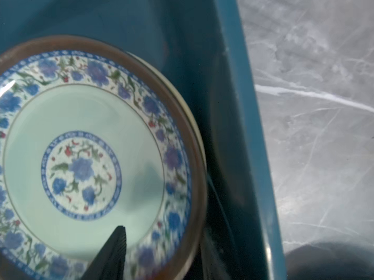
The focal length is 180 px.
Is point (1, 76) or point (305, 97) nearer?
point (1, 76)

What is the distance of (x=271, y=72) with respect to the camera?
0.141 meters

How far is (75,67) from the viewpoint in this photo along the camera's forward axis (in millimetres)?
91

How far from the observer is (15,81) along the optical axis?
8.8cm

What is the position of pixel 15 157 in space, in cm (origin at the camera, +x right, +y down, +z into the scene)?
(-10.8, 1.0, 9.7)

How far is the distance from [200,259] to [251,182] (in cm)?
6.9

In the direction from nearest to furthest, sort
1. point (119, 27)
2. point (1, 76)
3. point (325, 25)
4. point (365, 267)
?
point (1, 76) → point (119, 27) → point (325, 25) → point (365, 267)

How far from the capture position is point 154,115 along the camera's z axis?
0.315 feet

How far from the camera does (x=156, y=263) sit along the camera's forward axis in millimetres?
97

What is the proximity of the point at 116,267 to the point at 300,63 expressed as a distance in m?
0.170

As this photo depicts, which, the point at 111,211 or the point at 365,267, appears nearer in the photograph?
the point at 111,211

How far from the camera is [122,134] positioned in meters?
0.100

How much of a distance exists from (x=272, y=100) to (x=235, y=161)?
0.087 meters

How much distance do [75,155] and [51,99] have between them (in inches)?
1.36

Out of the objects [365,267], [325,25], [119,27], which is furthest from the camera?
[365,267]

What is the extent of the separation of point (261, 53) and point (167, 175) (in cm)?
11.0

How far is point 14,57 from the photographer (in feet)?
0.275

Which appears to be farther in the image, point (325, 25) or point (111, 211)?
point (325, 25)

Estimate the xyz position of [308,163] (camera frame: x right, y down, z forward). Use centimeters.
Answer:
(9.3, 1.7, 15.4)

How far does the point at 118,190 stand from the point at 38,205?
5.4 centimetres

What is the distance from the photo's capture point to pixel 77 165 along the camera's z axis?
0.102m

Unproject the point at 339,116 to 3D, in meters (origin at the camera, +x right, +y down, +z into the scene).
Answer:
(0.114, -0.017, 0.152)

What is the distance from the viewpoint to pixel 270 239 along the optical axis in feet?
0.235
